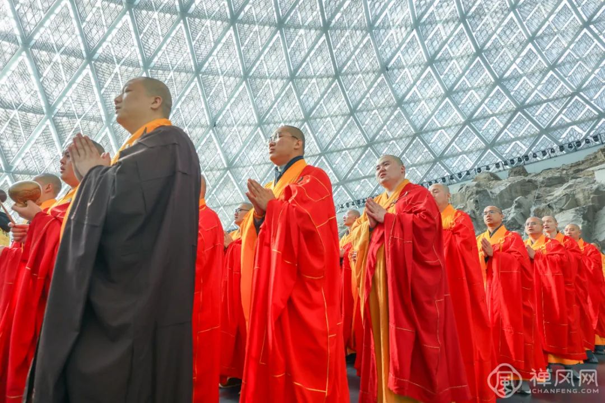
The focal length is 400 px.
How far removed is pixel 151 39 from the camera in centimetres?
2155

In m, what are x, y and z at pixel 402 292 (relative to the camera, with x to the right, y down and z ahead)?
(1.03, 0.94, 4.18)

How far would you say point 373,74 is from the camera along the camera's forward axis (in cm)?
3759

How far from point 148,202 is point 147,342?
2.31ft

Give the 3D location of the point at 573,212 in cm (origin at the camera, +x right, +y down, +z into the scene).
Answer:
(1374, 55, 2047)

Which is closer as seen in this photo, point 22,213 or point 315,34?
point 22,213

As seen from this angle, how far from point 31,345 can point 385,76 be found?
38.5 metres

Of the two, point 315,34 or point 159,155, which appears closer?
point 159,155

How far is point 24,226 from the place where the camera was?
3.87 meters

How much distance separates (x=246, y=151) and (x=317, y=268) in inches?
1101

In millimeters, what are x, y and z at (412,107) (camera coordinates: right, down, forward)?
(10783, -9247, 39594)

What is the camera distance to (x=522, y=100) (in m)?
37.7

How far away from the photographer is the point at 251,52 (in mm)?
27562

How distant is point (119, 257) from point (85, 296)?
9.2 inches

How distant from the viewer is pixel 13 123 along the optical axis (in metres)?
17.3

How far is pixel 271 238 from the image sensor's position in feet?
11.6

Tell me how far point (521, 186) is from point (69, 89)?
25964 mm

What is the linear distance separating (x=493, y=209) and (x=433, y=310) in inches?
161

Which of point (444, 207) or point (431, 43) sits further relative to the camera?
point (431, 43)

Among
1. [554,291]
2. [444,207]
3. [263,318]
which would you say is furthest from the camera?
[554,291]

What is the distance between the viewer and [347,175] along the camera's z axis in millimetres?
38969

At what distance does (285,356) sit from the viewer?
326cm

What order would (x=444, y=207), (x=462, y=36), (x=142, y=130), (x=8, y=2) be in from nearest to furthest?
(x=142, y=130) < (x=444, y=207) < (x=8, y=2) < (x=462, y=36)
